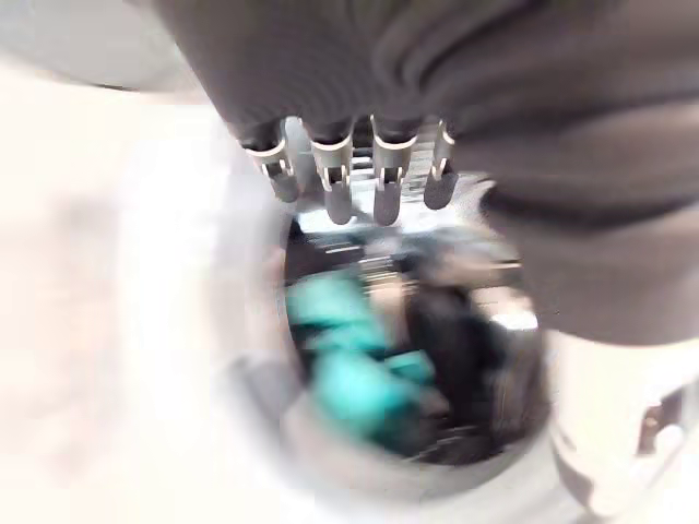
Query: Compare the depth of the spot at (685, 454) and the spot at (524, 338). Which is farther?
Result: The spot at (524, 338).
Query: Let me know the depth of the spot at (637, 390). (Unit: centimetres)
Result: 7.7 centimeters.
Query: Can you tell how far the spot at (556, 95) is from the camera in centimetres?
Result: 4.2 centimeters.
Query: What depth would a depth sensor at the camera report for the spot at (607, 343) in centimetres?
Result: 7.6 centimeters.
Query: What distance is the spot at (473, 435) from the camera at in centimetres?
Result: 17.0 centimeters.
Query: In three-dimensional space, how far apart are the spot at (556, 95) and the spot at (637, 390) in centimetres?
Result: 7.0 centimeters.
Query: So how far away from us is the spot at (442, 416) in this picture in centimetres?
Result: 17.8 centimeters.
